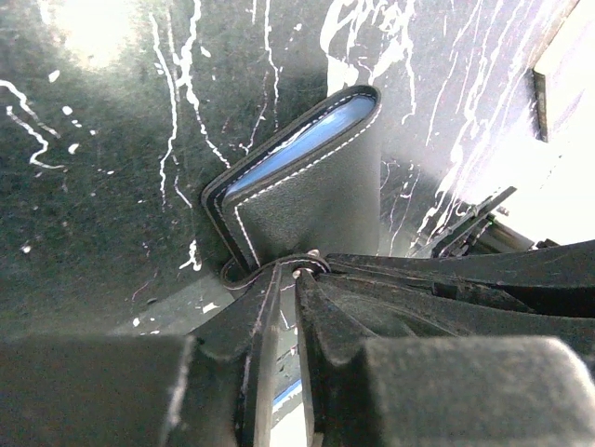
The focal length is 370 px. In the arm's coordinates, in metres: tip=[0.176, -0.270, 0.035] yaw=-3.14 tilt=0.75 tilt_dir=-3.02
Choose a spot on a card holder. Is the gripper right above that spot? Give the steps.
Card holder: at (302, 195)
Going straight down, the gripper lands at: (286, 272)
Gap right in the picture ≈ 0.009 m
Gap up in the picture ≈ 0.035 m
Picture right, in the arm's axes = (cos(yaw), sin(yaw)) = (cos(-3.14), sin(-3.14)) = (-1.000, -0.002)
Picture up, in the arm's axes = (-sin(yaw), cos(yaw)) = (0.002, -1.000)
Move = gap right * picture right + gap up * picture up = 0.009 * (-1.000, -0.002) + 0.035 * (0.002, -1.000) = (-0.009, -0.035) m
New position = tip + move = (0.176, -0.270) + (-0.009, -0.035) = (0.167, -0.305) m
Length of the move = sqrt((-0.009)^2 + (-0.035)^2) = 0.036 m
Lined up (within 0.02 m)? 0.036 >= 0.02, so no
